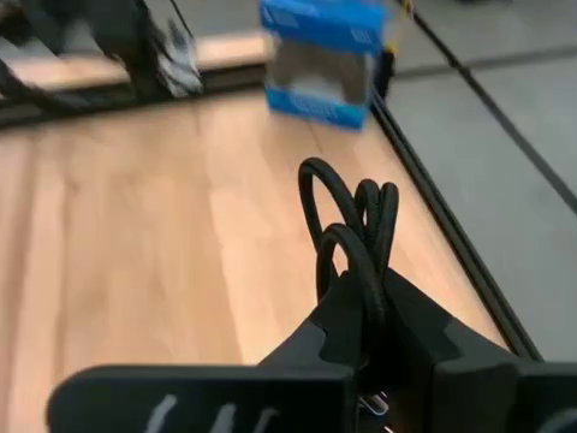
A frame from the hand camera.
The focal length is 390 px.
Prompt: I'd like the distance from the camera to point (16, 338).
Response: 0.46 m

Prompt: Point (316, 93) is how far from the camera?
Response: 0.61 m

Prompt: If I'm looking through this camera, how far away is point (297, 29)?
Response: 0.52 m

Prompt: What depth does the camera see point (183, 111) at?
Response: 0.67 m

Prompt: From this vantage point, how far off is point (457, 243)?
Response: 0.49 m

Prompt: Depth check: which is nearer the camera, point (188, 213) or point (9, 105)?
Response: point (188, 213)

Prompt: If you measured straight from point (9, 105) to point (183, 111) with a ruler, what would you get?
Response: 0.28 m

